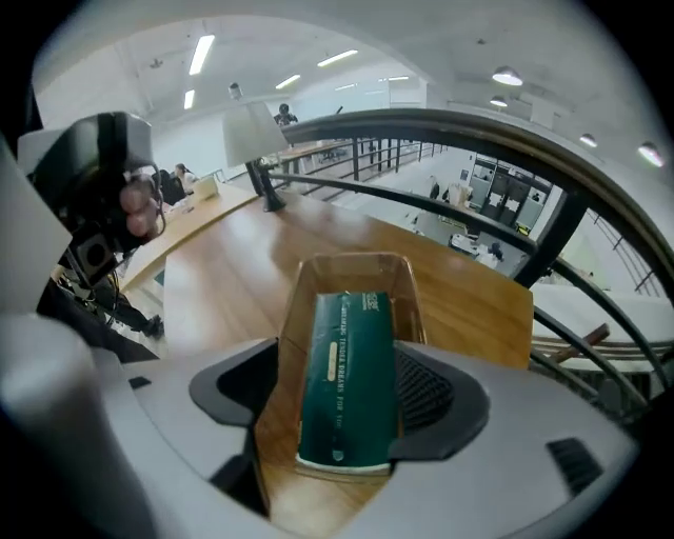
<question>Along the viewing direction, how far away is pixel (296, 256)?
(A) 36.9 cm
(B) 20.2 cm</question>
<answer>A</answer>
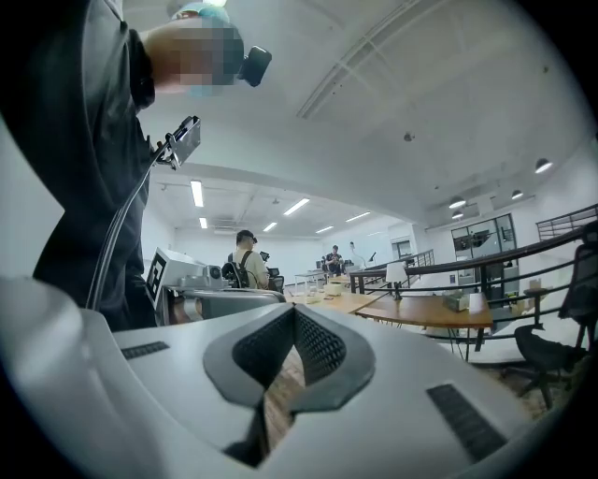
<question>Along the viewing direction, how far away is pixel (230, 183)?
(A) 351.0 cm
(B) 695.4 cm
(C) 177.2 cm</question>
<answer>A</answer>
